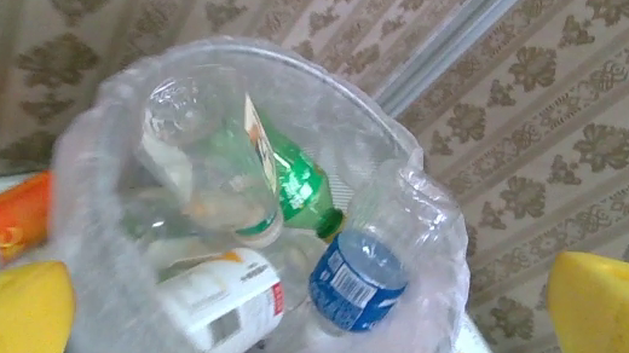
For someone opposite the camera, to bring the blue-labelled bottle located at 399,213 closer to the orange-label bottle located at 12,216, should I say move it to your right or left?
right
If a card slides sideways across the lens and the orange-label bottle located at 12,216 is still visible after the blue label located at 355,301 is hidden, which side did the card come from, left or right?
right
To separate the blue-labelled bottle located at 399,213 from the gripper, is it good advice to move the blue-labelled bottle located at 399,213 toward the camera image's right?
yes
